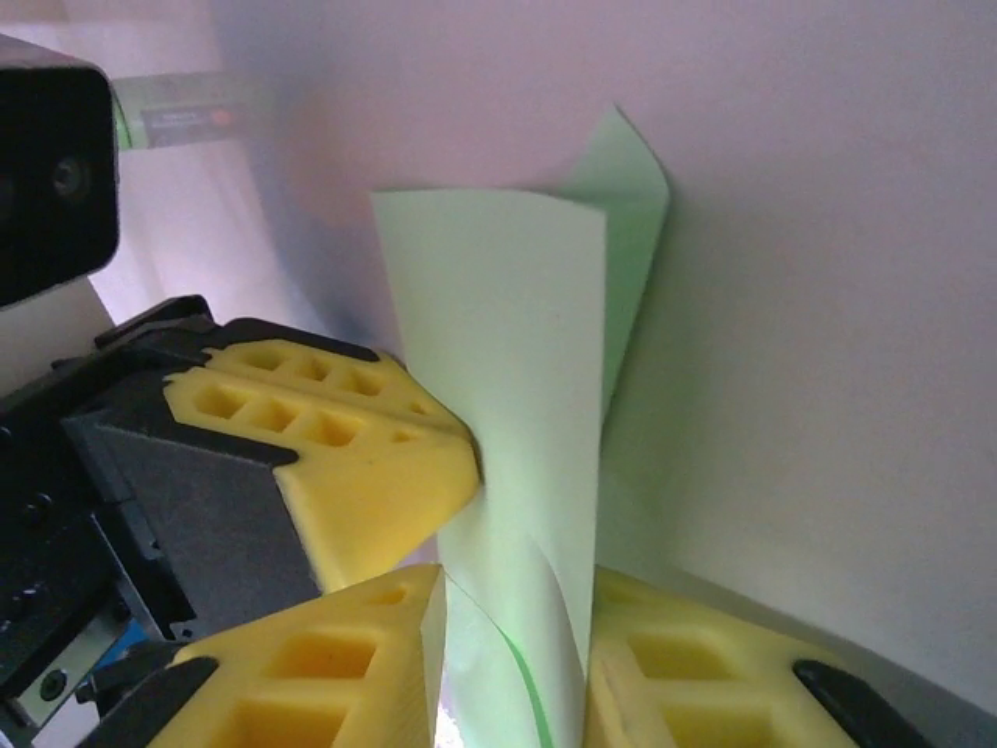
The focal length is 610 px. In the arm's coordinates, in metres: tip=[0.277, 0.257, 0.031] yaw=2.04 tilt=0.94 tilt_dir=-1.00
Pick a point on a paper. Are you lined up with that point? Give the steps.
Paper: at (503, 276)
Spot straight below the gripper: (599, 536)
Error right in the picture ~ -0.023 m
Error up in the picture ~ 0.040 m
Picture right, in the arm's axes = (cos(yaw), sin(yaw)) = (cos(2.04), sin(2.04)) = (-0.452, 0.892)
Picture up, in the arm's axes = (-sin(yaw), cos(yaw)) = (-0.892, -0.452)
Move = error right * picture right + error up * picture up = -0.023 * (-0.452, 0.892) + 0.040 * (-0.892, -0.452) = (-0.025, -0.039) m
Goal = tip + move = (0.277, 0.257) + (-0.025, -0.039) = (0.252, 0.218) m
Distance to move = sqrt((-0.025)**2 + (-0.039)**2) = 0.046 m
Lined up (within 0.02 m)? 0.046 >= 0.02, so no
